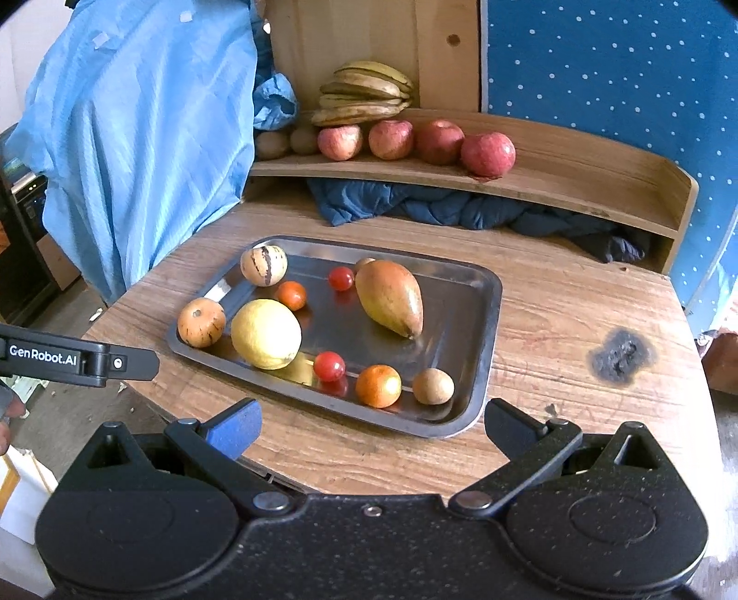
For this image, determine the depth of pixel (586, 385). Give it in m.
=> Close to 0.249 meters.
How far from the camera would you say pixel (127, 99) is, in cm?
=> Close to 30.5 centimeters.
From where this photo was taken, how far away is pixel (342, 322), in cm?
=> 32.6 centimeters from the camera.
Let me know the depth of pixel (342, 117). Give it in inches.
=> That's 16.5 inches.
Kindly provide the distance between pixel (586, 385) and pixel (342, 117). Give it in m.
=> 0.437 meters
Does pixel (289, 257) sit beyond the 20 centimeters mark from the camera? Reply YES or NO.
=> YES
